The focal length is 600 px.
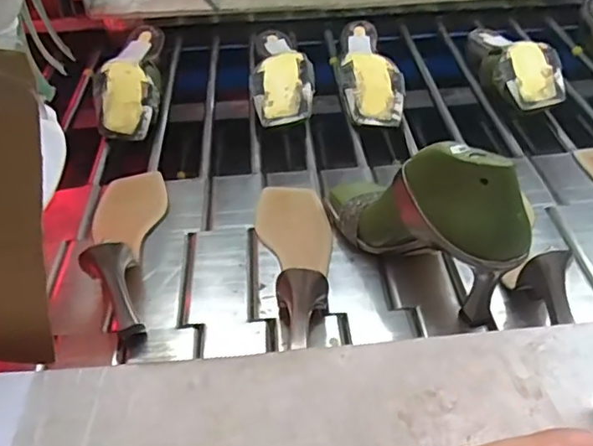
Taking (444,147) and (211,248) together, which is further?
(211,248)

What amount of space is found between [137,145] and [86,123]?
0.567 ft

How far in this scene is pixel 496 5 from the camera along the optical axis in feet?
3.45

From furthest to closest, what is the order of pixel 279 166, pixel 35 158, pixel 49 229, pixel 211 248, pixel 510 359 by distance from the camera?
1. pixel 279 166
2. pixel 49 229
3. pixel 211 248
4. pixel 510 359
5. pixel 35 158

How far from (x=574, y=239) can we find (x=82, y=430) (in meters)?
0.49

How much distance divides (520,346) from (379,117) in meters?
0.40

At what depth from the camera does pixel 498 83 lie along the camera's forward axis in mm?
778

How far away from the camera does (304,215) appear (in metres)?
0.63

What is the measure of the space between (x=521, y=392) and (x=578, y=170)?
0.37 meters

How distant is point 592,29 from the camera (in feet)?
2.97

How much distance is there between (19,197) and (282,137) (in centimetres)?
72.7

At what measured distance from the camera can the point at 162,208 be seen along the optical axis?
25.79 inches

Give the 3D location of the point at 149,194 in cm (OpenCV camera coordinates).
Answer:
(-16.5, -3.2, 66.9)

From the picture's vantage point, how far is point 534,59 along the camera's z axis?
781mm

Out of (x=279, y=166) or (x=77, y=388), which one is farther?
(x=279, y=166)

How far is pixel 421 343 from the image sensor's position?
17.10 inches

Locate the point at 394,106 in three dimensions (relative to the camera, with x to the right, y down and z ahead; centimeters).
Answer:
(12.5, -14.9, 76.8)

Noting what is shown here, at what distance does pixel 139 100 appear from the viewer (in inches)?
30.14

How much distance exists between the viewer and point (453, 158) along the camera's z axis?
46.8cm

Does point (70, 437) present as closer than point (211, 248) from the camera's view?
Yes

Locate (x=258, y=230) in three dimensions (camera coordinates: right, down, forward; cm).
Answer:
(-4.0, 0.8, 61.9)

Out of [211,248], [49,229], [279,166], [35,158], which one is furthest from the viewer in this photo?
[279,166]

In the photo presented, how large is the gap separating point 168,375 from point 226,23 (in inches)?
29.87
